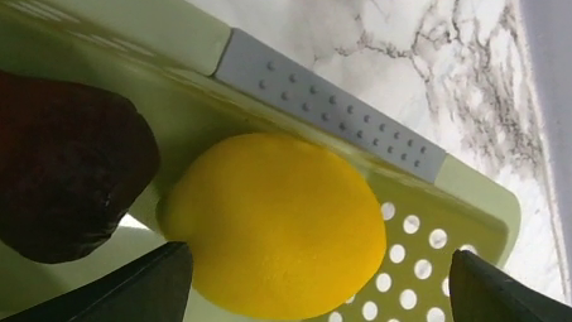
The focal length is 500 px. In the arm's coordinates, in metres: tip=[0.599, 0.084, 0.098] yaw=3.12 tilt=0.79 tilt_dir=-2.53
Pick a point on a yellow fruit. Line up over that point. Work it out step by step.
Yellow fruit: pixel (278, 219)
Going straight down, the gripper lands at: (295, 247)
Error right in the picture ≈ -0.002 m
Error up in the picture ≈ 0.009 m
Picture right, in the arm's axes = (cos(yaw), sin(yaw)) = (cos(3.12), sin(3.12)) = (-1.000, 0.022)
Picture up, in the arm's axes = (-sin(yaw), cos(yaw)) = (-0.022, -1.000)
Move = error right × picture right + error up × picture up = -0.002 × (-1.000, 0.022) + 0.009 × (-0.022, -1.000) = (0.002, -0.009) m
New position = tip + move = (0.599, 0.084) + (0.002, -0.009) = (0.601, 0.075) m
Length of the move = √(0.002² + (-0.009)²) = 0.009 m
Lined up already (within 0.02 m)? 0.009 < 0.02, so yes
